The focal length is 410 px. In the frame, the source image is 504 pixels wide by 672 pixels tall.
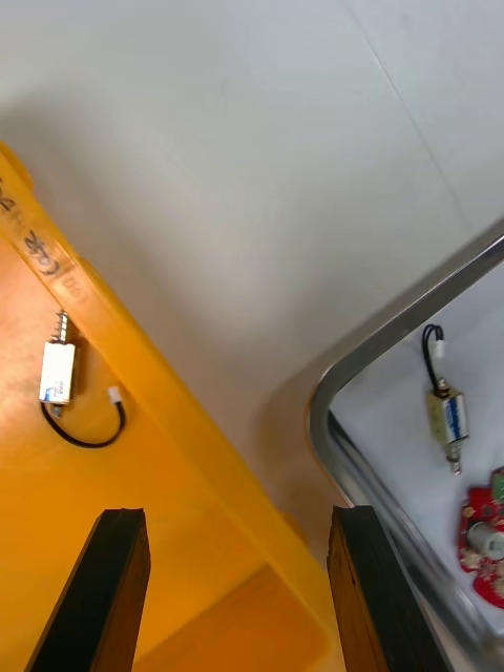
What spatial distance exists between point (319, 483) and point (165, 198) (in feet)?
0.604

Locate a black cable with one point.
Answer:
(427,354)

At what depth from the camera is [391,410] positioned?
242 mm

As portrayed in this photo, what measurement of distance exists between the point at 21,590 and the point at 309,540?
0.166 m

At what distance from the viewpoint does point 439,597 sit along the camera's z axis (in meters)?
0.237

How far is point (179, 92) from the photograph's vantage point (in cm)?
20.8

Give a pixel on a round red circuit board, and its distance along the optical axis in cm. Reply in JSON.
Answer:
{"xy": [485, 536], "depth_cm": 23.8}

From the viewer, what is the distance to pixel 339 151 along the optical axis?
22.3 cm

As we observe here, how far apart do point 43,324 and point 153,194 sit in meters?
0.087

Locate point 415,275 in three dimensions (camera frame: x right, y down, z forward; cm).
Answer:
(10.0, -2.9, 23.7)

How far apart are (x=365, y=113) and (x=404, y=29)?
49 mm

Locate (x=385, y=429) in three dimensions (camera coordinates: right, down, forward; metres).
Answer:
(0.085, 0.061, 0.243)

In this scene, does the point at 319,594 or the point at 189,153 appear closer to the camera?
the point at 319,594

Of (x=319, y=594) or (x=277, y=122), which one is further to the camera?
(x=277, y=122)

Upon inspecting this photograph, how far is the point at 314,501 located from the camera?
0.247m

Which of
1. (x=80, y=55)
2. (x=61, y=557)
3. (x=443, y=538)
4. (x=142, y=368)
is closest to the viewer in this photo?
(x=142, y=368)

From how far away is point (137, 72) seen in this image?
20.4 centimetres

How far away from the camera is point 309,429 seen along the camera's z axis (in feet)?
0.673

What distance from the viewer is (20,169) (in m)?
0.201
